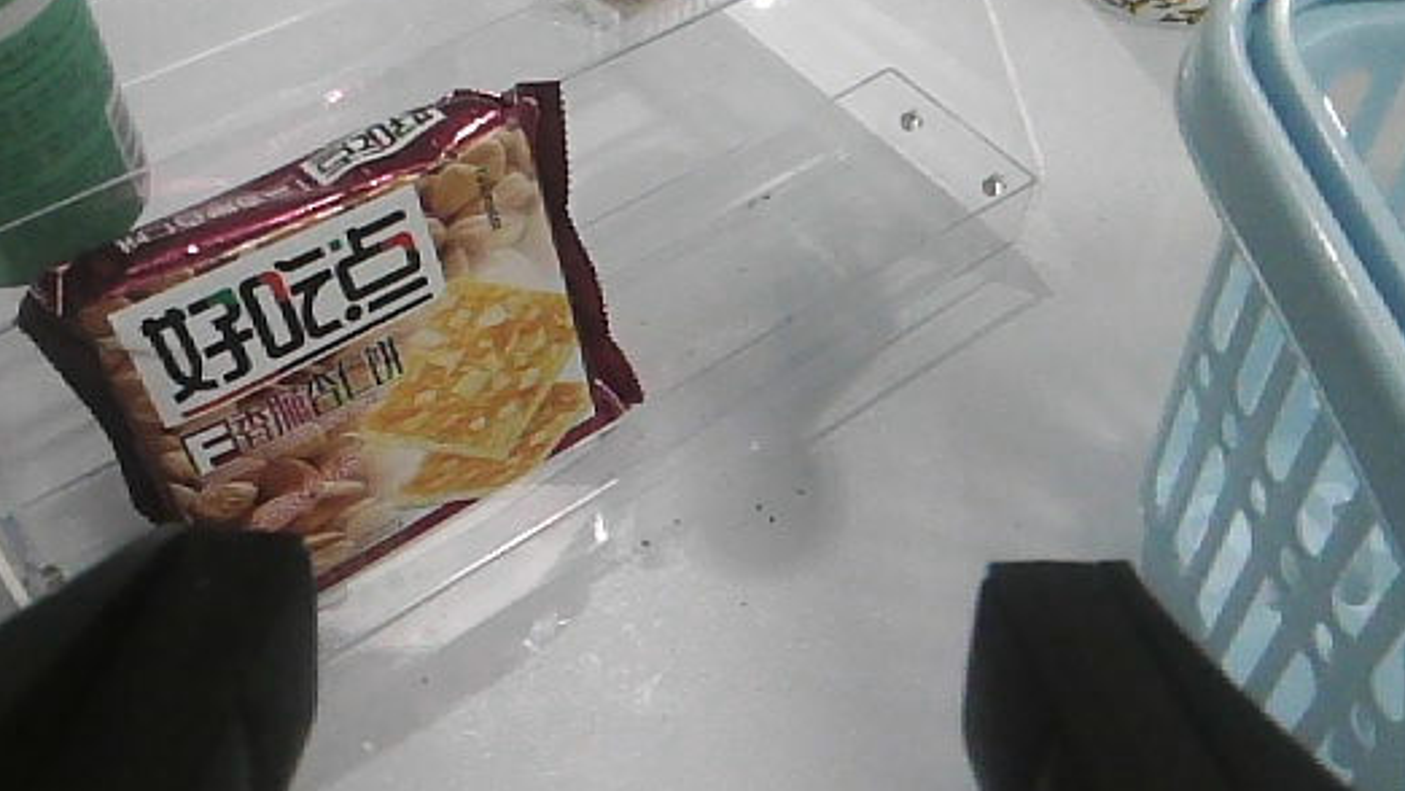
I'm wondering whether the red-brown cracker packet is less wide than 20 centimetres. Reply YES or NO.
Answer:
YES
